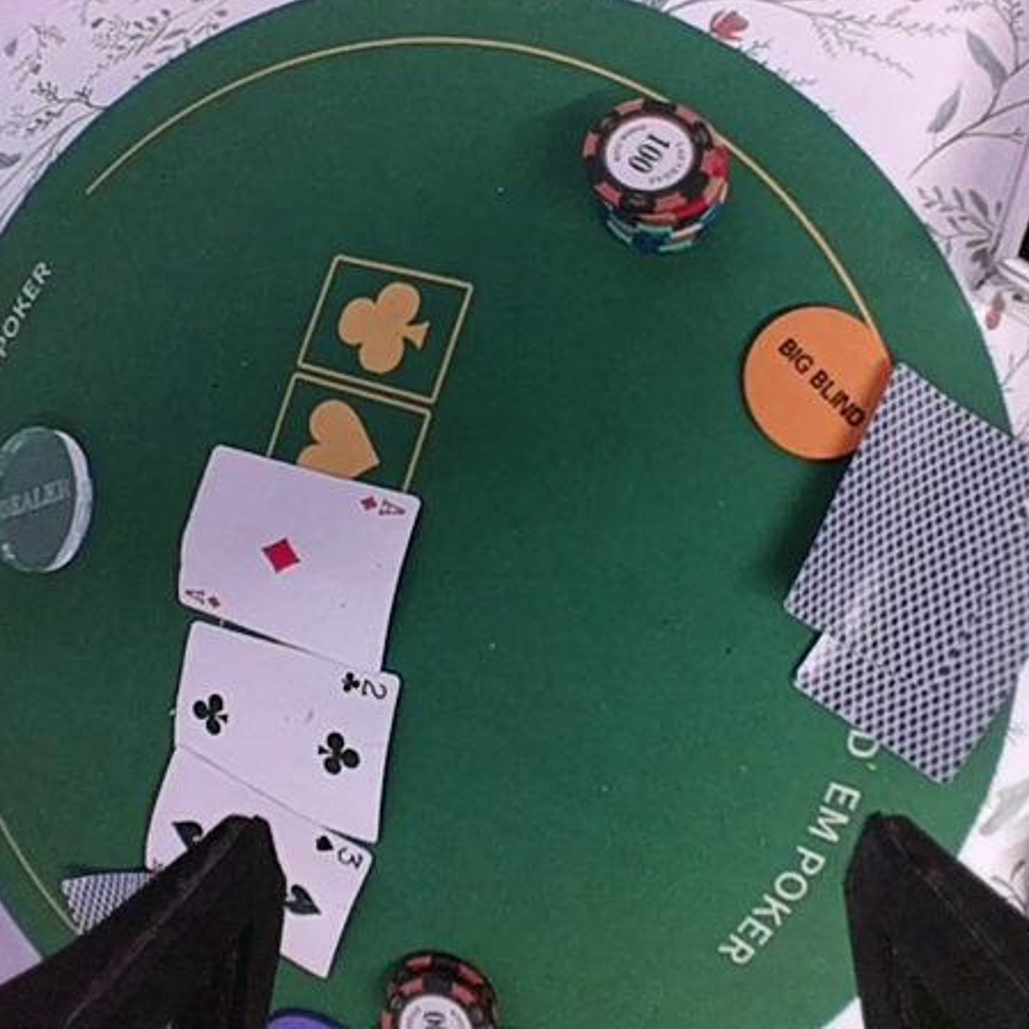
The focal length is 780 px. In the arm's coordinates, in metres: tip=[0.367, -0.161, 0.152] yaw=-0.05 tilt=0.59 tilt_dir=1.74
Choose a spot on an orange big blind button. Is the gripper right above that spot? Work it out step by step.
Orange big blind button: pixel (814, 376)
Spot straight below the gripper: (630, 695)
Error right in the image ≈ 0.058 m
Error up in the image ≈ 0.098 m
Image right, in the arm's axes = (cos(yaw), sin(yaw)) = (cos(-0.05), sin(-0.05)) = (0.999, -0.050)
Image up, in the arm's axes = (-sin(yaw), cos(yaw)) = (0.050, 0.999)
Move = error right * image right + error up * image up = 0.058 * (0.999, -0.050) + 0.098 * (0.050, 0.999) = (0.063, 0.095) m
Goal = tip + move = (0.367, -0.161) + (0.063, 0.095) = (0.430, -0.066) m
Length of the move = sqrt(0.063^2 + 0.095^2) = 0.114 m
Lined up (within 0.02 m)? 0.114 >= 0.02, so no
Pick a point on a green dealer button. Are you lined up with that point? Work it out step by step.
Green dealer button: pixel (42, 496)
Spot straight below the gripper: (630, 695)
Error right in the image ≈ -0.235 m
Error up in the image ≈ 0.062 m
Image right, in the arm's axes = (cos(yaw), sin(yaw)) = (cos(-0.05), sin(-0.05)) = (0.999, -0.050)
Image up, in the arm's axes = (-sin(yaw), cos(yaw)) = (0.050, 0.999)
Move = error right * image right + error up * image up = -0.235 * (0.999, -0.050) + 0.062 * (0.050, 0.999) = (-0.232, 0.074) m
Goal = tip + move = (0.367, -0.161) + (-0.232, 0.074) = (0.135, -0.087) m
Length of the move = sqrt((-0.232)^2 + 0.074^2) = 0.244 m
Lined up (within 0.02 m)? 0.244 >= 0.02, so no
